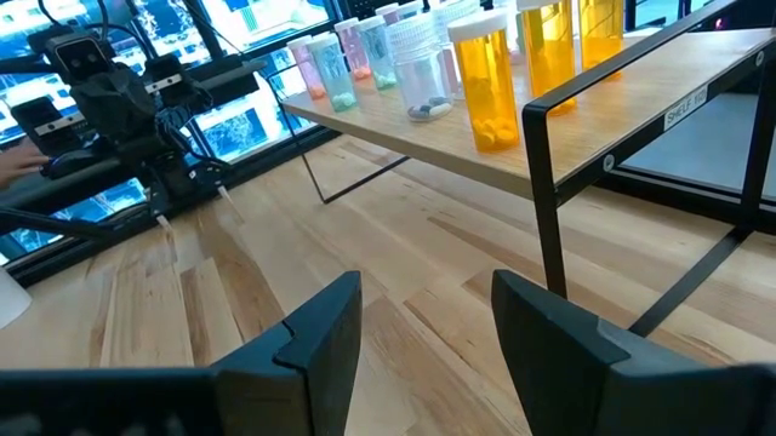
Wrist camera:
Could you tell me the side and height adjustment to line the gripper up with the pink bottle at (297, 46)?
11.1cm to the left and 8.0cm up.

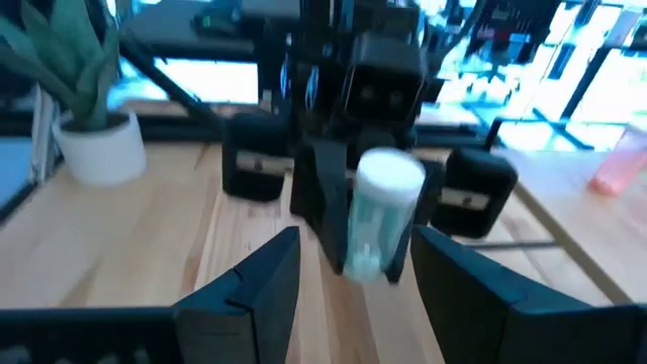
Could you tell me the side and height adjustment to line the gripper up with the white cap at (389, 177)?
1.2cm to the right and 1.4cm up.

